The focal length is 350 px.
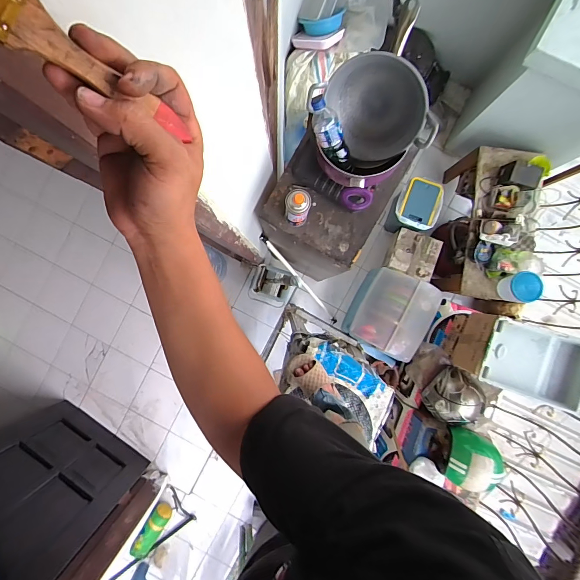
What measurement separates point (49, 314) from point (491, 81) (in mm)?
2878

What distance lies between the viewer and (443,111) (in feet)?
7.559

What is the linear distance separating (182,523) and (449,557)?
257.6cm

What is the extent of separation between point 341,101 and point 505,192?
132.8 cm

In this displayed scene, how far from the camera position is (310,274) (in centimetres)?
204.0

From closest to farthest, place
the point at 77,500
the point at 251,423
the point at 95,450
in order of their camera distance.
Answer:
the point at 251,423 < the point at 77,500 < the point at 95,450

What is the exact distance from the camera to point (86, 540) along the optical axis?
156.2 cm

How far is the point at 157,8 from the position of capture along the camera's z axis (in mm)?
332

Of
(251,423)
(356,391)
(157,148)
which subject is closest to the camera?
(157,148)

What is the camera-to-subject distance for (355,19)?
1877 mm

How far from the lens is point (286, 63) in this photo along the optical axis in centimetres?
189.3

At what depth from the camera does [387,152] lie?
932 mm

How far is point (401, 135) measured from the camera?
89.0cm

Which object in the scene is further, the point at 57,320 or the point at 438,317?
the point at 57,320

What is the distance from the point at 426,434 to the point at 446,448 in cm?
11.3

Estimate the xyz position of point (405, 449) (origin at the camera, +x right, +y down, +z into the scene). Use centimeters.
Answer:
(62.3, 86.6, 193.2)

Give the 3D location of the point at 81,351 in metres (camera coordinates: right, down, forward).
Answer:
(-1.334, 0.394, 2.156)

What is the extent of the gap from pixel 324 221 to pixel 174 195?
34.79 inches

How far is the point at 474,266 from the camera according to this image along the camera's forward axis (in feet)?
6.150

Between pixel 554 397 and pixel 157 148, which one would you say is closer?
pixel 157 148

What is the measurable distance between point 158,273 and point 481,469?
78.12 inches

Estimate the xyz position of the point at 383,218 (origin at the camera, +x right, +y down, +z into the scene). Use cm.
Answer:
(54.7, -42.4, 207.0)

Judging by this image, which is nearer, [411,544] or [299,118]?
[411,544]
